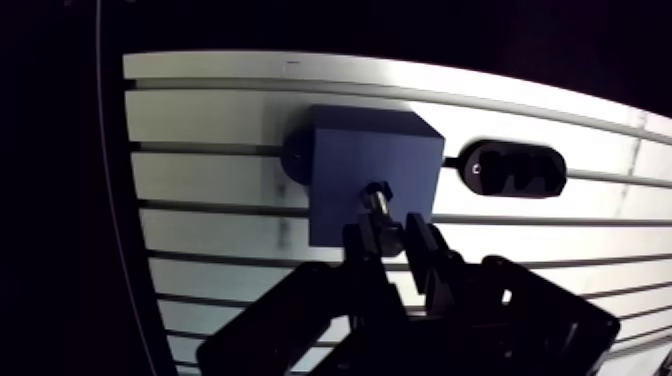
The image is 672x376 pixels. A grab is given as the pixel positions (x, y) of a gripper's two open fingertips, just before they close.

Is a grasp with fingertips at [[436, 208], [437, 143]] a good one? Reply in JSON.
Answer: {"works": false, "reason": "misses"}

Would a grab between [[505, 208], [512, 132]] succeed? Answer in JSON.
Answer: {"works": true}

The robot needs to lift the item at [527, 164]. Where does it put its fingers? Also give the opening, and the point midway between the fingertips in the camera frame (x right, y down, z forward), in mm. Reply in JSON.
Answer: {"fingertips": [[512, 201], [520, 140]], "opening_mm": 54, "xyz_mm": [160, -16, 285]}

